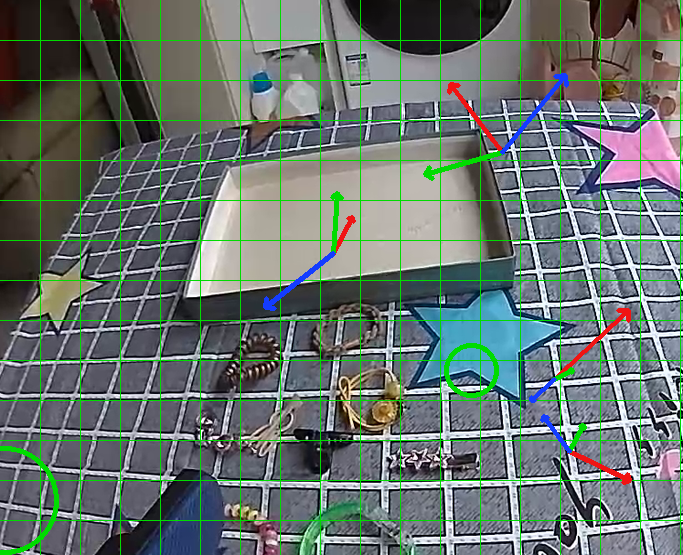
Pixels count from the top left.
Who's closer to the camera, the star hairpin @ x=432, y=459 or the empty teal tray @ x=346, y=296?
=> the star hairpin
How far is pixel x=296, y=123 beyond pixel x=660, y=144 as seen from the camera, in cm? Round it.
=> approx. 16cm
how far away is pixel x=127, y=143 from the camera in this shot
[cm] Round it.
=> approx. 161cm
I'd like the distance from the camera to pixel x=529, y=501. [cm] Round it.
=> approx. 33cm
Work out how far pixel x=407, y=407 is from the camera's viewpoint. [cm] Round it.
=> approx. 40cm
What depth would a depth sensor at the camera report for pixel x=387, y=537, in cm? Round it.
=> approx. 34cm
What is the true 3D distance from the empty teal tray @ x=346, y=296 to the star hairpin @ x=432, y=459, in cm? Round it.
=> approx. 17cm
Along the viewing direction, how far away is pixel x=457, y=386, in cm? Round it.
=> approx. 41cm
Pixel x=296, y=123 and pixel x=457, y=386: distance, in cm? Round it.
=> approx. 46cm
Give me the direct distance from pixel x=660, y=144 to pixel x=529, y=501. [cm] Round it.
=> approx. 47cm
